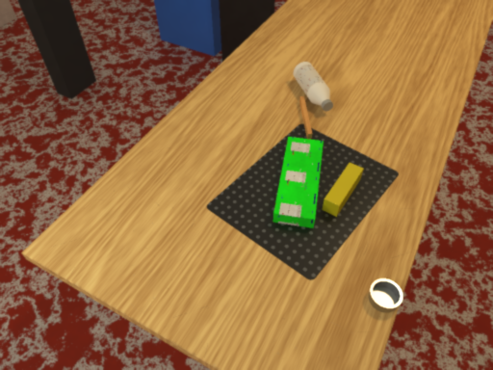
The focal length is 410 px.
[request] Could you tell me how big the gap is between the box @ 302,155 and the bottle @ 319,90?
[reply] 13.2 cm
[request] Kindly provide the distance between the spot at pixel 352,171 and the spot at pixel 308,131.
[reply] 18.2 cm
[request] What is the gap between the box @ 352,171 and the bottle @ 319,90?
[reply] 21.5 cm
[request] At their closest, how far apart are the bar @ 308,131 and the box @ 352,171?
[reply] 14.1 cm
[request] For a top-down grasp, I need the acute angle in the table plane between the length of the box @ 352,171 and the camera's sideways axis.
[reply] 57°
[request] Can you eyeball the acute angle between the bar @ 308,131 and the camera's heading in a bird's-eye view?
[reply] 2°
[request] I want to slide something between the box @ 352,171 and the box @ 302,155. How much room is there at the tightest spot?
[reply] 1.5 cm
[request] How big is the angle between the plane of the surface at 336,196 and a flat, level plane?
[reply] 0°
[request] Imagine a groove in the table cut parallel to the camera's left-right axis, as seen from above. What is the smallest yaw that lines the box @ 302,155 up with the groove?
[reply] 79°
